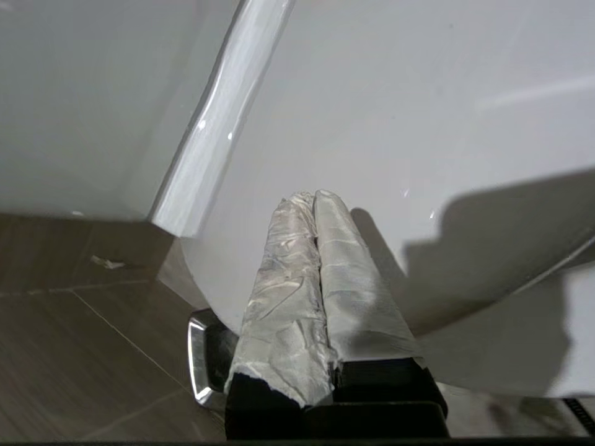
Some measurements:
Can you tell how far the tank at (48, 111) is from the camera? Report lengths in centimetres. 35.2 cm, roughly.
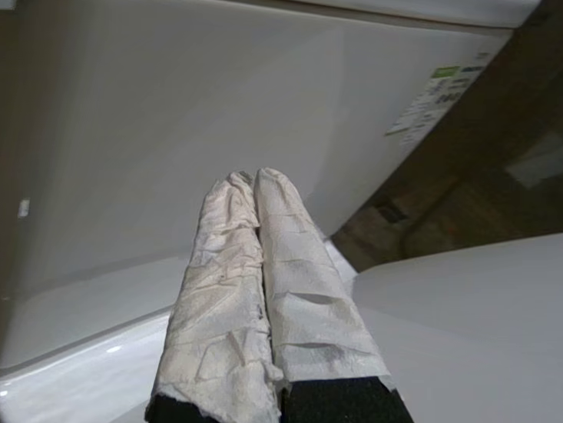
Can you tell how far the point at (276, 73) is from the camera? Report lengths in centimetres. 25.5 cm, roughly.
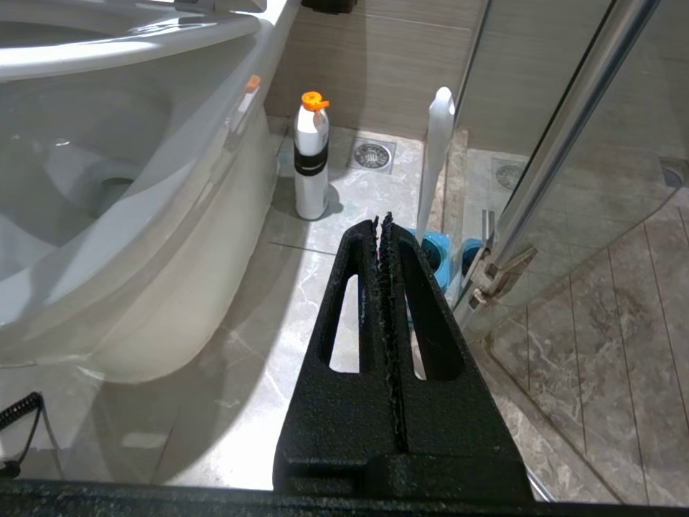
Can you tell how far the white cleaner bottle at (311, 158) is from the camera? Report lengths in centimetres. 70.5 cm, roughly.
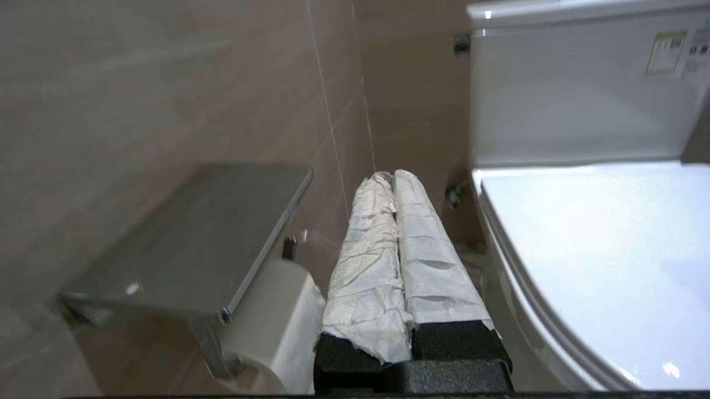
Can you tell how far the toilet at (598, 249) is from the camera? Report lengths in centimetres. 50.7 cm, roughly.
